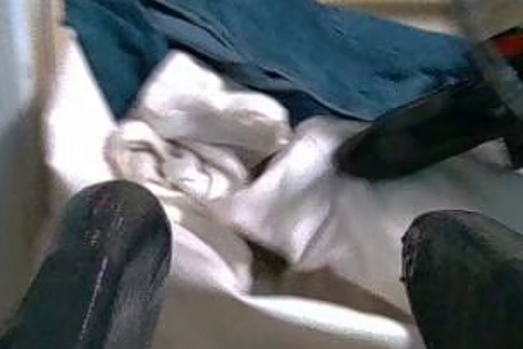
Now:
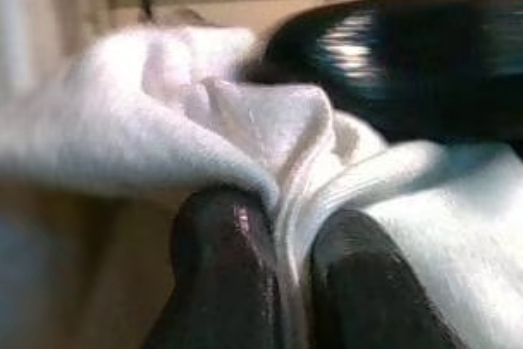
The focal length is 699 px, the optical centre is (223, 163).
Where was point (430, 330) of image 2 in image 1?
on the gripper
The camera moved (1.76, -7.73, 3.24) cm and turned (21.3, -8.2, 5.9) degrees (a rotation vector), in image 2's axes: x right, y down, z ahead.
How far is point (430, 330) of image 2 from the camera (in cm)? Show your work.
Match in image 1: it moves with the camera, so can't triangulate
Estimated depth ≈ 6.8 cm
